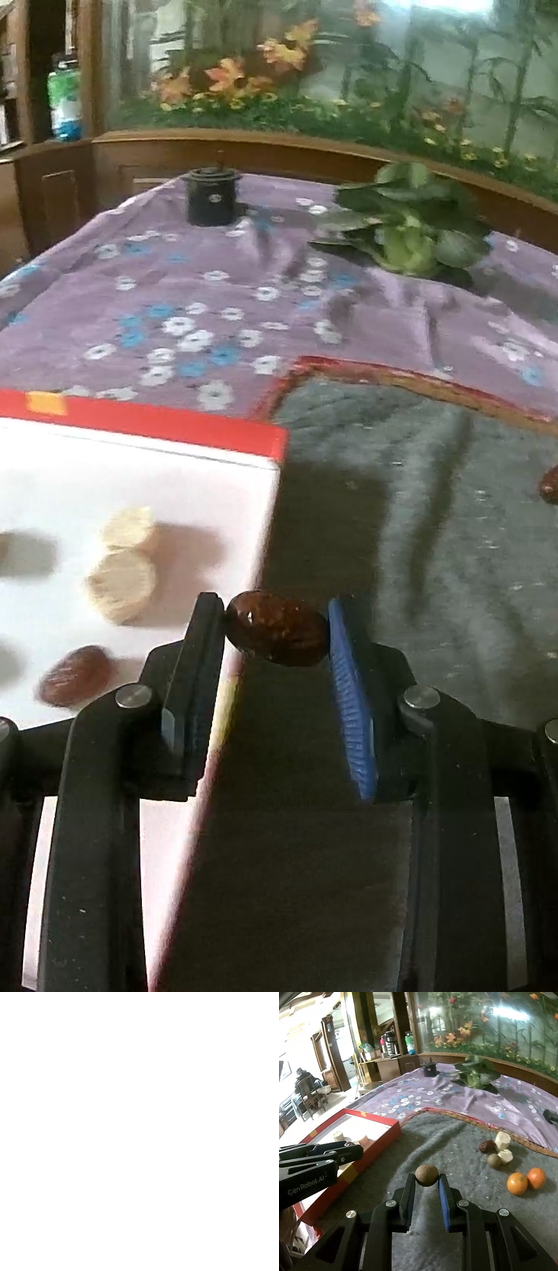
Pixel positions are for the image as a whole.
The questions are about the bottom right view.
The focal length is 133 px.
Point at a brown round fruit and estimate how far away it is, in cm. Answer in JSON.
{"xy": [426, 1175], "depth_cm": 11.3}
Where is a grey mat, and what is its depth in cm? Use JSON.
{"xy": [444, 1137], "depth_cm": 24.6}
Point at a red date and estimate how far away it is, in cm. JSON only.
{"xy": [486, 1146], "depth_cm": 20.8}
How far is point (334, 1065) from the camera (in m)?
2.50
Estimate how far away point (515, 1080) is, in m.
0.46
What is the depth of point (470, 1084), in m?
0.39
